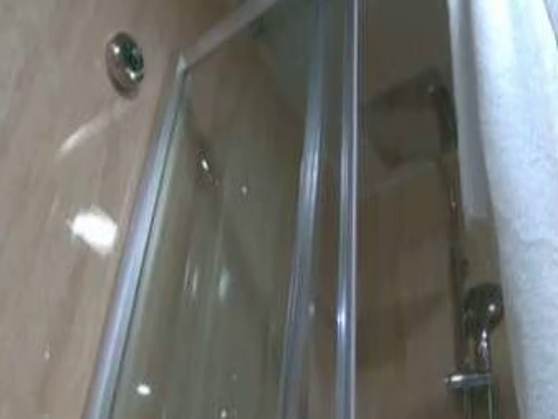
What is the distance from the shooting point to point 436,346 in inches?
60.45

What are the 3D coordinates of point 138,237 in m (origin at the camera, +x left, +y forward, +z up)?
(0.269, 1.023, -0.041)

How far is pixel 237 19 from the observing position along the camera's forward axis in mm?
1204

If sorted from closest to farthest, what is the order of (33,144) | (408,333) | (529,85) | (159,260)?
(529,85) < (33,144) < (159,260) < (408,333)

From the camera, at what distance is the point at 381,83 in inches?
52.31

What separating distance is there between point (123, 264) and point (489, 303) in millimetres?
970

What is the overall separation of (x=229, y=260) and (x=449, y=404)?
712mm

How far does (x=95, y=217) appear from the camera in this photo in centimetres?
97.6

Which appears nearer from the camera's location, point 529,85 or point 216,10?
point 529,85

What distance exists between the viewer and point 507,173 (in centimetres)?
63.1

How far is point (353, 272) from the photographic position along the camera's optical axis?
0.736 m

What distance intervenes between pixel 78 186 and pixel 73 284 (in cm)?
14.3

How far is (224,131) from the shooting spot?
124.2 cm

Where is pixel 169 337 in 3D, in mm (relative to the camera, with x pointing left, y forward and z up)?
(202, 980, -177)

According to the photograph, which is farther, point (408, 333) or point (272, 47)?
point (408, 333)

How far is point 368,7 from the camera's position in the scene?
115.9cm

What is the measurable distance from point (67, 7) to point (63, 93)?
14.4 cm

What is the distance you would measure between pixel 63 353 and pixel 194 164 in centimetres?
45.8

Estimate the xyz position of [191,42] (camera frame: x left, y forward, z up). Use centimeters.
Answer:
(21.7, 136.1, 30.6)

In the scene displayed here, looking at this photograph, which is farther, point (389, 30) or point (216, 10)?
point (216, 10)

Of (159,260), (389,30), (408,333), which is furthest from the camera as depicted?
(408,333)

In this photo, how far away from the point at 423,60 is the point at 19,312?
94.2 centimetres

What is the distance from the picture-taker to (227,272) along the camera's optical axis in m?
1.090
